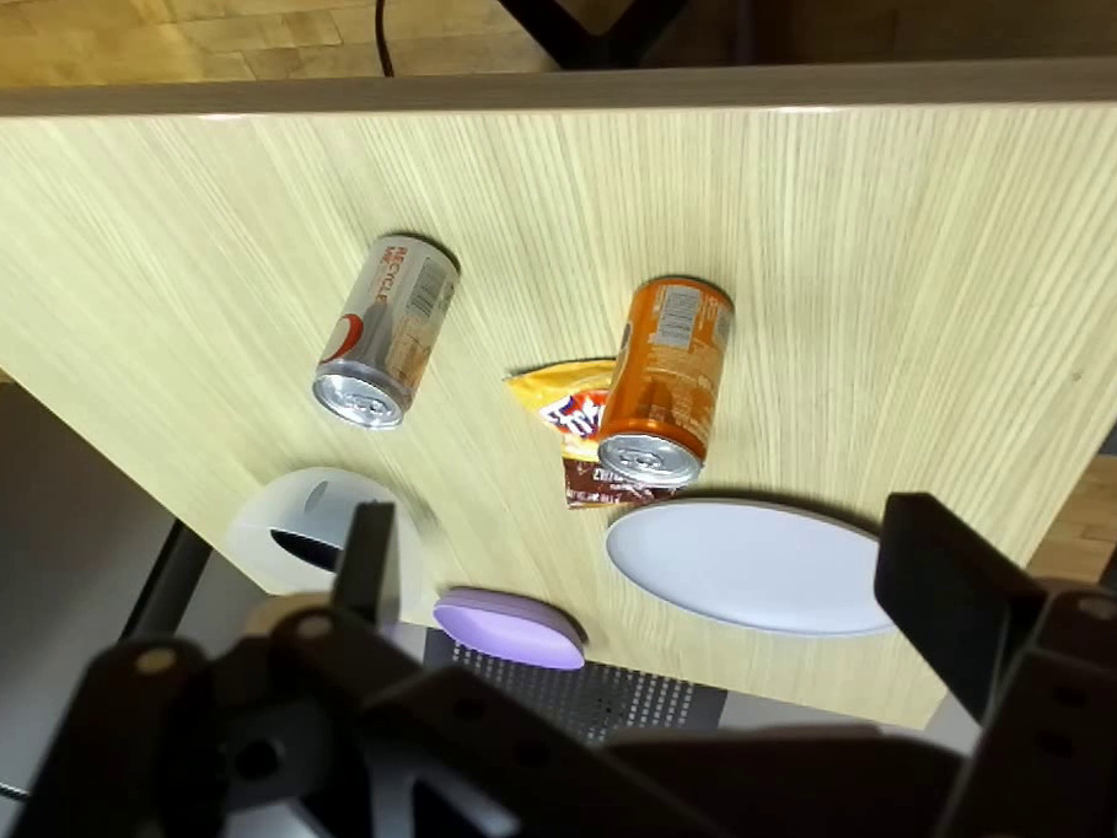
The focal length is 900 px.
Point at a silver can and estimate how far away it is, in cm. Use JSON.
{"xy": [393, 315], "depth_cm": 47.3}
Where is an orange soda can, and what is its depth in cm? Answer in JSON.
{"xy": [655, 425], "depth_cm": 43.5}
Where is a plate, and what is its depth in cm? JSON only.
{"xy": [760, 563], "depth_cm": 74.0}
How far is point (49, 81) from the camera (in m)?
1.394
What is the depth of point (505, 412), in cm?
64.1
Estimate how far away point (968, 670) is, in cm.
13.3
